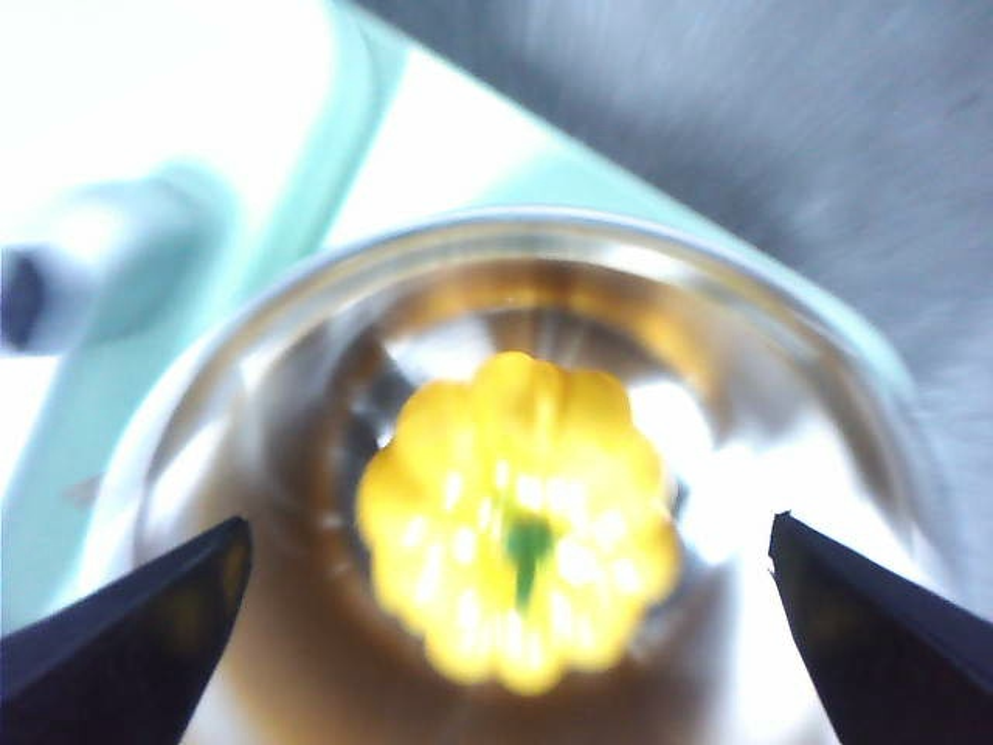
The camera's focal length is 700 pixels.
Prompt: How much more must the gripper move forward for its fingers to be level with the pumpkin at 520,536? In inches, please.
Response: The pumpkin at 520,536 is 1.1 in ahead.

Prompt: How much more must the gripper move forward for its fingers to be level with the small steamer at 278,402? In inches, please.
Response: The small steamer at 278,402 is 2.3 in ahead.

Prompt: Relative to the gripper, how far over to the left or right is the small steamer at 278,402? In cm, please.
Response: It comes to 5.9 cm left.

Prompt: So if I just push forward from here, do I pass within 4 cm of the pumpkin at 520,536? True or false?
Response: true

